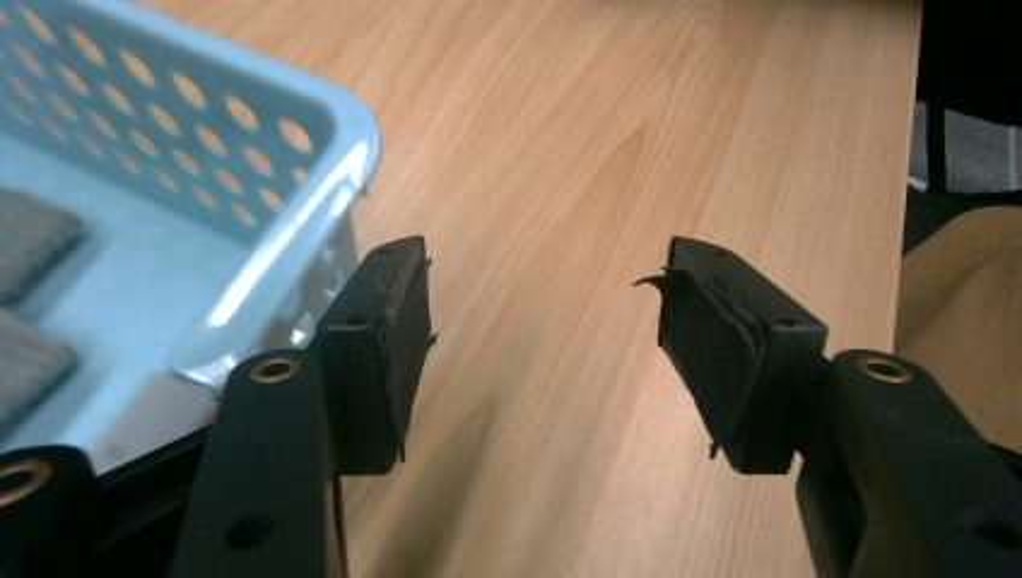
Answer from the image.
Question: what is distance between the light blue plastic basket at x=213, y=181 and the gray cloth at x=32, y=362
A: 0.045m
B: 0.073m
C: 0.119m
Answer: B

